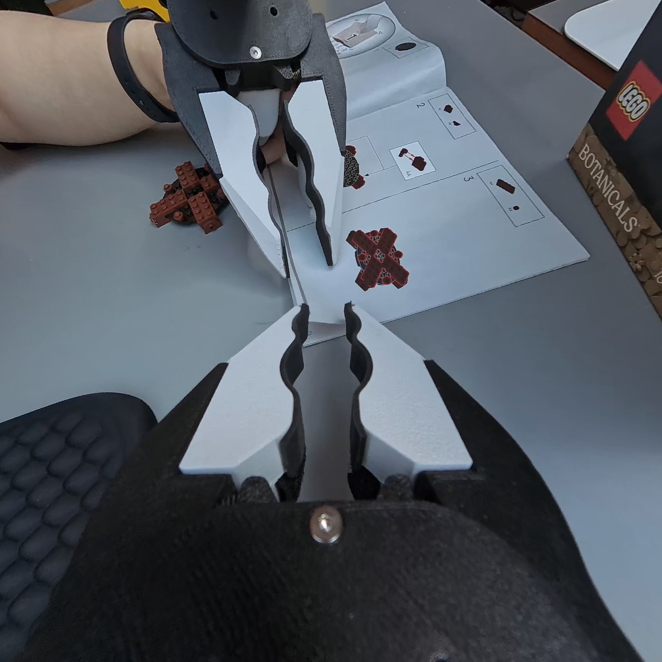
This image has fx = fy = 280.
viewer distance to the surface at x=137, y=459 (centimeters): 6.5
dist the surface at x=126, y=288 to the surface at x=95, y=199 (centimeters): 13.0
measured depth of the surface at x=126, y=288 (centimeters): 21.9
